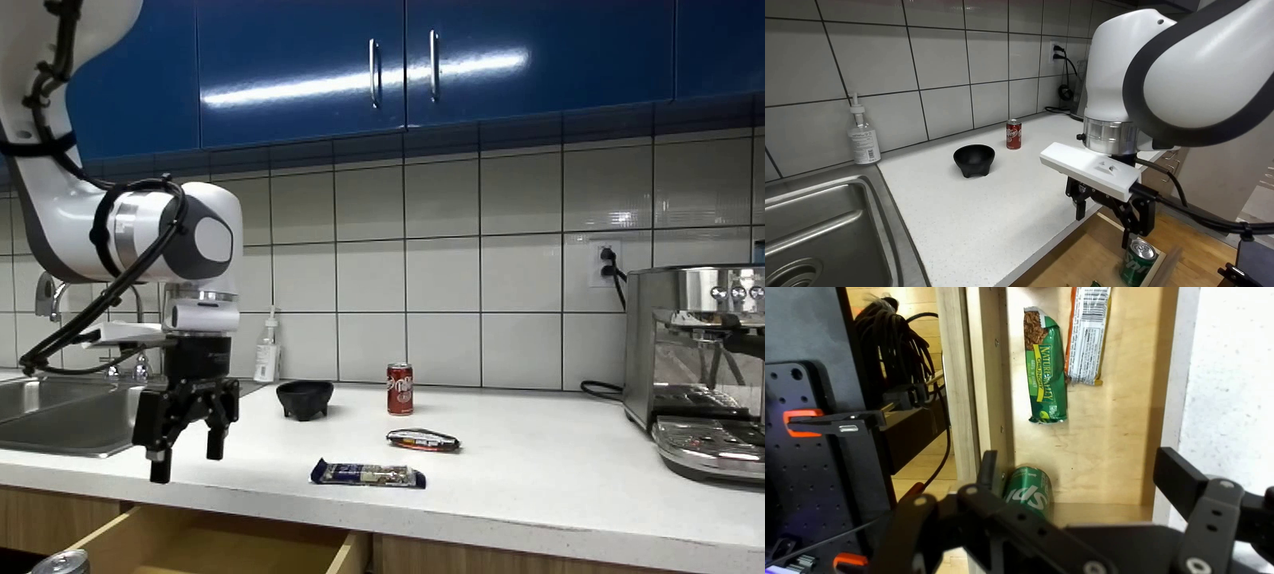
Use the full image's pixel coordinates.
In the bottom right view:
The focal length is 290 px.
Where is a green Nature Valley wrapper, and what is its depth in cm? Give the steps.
Location: (1045, 371)
Opposite edges: (1042, 312), (1049, 422)
Size in pixels = sqrt((1049 - 1042)^2 + (422 - 312)^2) = 110 px
Real size: about 12.2 cm
Distance = focal length * real size / size in pixels = 290 * 12.2 / 110 = 32.2 cm
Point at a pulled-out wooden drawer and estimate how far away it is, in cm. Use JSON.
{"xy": [1103, 446], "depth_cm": 37.9}
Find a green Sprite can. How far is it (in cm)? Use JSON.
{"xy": [1029, 490], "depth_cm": 33.8}
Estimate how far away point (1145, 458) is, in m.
0.377
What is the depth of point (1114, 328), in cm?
33.1
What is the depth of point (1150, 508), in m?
0.394
